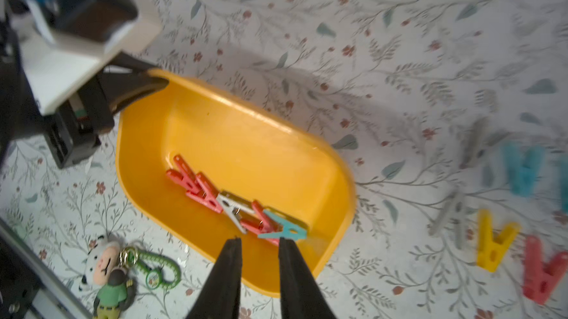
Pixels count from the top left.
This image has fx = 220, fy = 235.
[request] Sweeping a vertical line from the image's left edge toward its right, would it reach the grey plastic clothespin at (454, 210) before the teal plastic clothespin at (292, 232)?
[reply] no
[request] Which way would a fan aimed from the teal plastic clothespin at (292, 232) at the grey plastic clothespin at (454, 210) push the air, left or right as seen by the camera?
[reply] right
